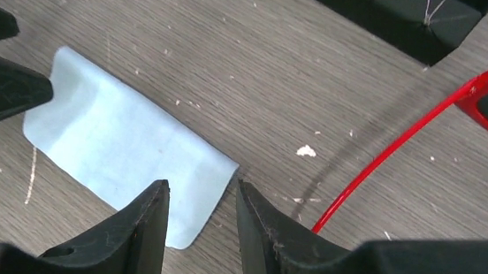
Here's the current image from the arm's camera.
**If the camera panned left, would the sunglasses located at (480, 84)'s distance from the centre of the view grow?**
Yes.

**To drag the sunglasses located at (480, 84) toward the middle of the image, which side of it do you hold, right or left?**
Left.

